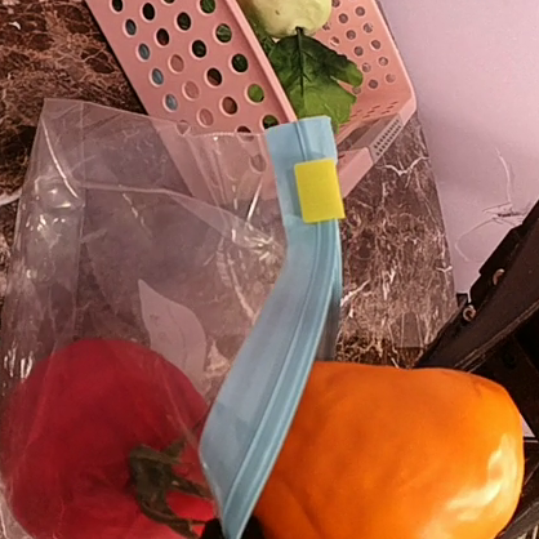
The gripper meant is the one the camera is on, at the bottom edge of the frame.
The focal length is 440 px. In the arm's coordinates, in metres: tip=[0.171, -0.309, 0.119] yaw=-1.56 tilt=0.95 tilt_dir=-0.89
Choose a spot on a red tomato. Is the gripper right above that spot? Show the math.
Red tomato: pixel (99, 399)
Spot straight below the gripper: (232, 534)
Error right in the image ≈ -0.005 m
Error up in the image ≈ 0.029 m
Image right, in the arm's axes = (cos(yaw), sin(yaw)) = (cos(-1.56), sin(-1.56)) = (0.011, -1.000)
Image up, in the arm's axes = (-sin(yaw), cos(yaw)) = (1.000, 0.011)
Move = error right * image right + error up * image up = -0.005 * (0.011, -1.000) + 0.029 * (1.000, 0.011) = (0.029, 0.005) m
New position = tip + move = (0.171, -0.309) + (0.029, 0.005) = (0.200, -0.304) m
Length of the move = sqrt(0.029^2 + 0.005^2) = 0.029 m
Lined up (within 0.02 m)? 0.029 >= 0.02, so no
